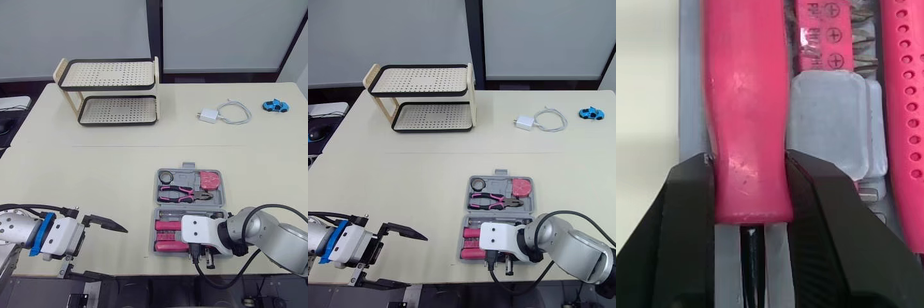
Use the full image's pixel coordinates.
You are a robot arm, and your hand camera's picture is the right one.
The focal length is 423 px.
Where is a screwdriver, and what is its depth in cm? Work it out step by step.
Pixel: (741, 59)
Opposite edges: (708, 134), (784, 130)
Size in the image = √((784 − 708)² + (134 − 130)²) = 76 px
True size ≈ 1.8 cm
Depth = focal length × true size ÷ size in the image = 423 × 1.8 ÷ 76 = 10.0 cm
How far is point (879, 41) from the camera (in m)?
0.130
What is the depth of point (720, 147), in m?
0.095
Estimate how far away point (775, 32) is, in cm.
10.2
